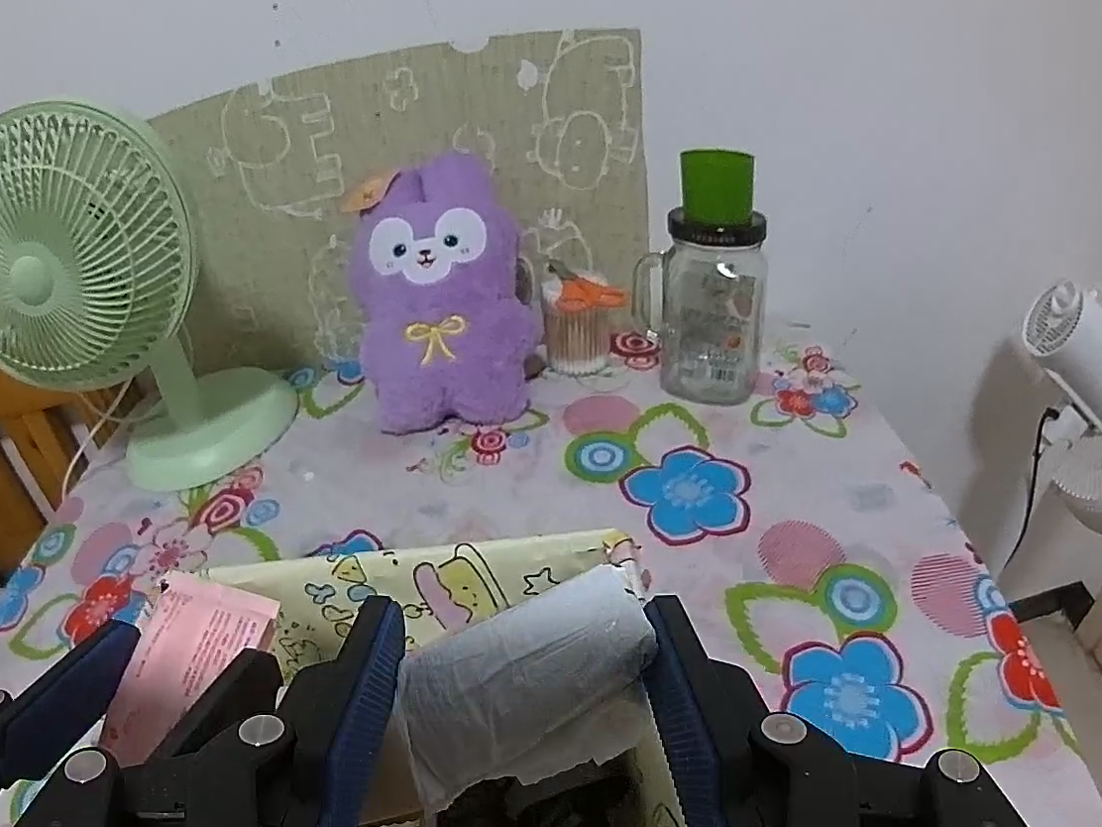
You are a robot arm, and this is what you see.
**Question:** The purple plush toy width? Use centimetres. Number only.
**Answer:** 12.2

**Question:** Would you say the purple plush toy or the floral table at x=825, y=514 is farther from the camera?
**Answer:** purple plush toy

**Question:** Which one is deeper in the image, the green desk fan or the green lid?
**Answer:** green lid

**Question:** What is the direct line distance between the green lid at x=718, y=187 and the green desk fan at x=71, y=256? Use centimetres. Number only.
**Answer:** 41.6

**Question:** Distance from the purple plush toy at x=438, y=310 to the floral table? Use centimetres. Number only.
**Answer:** 29.5

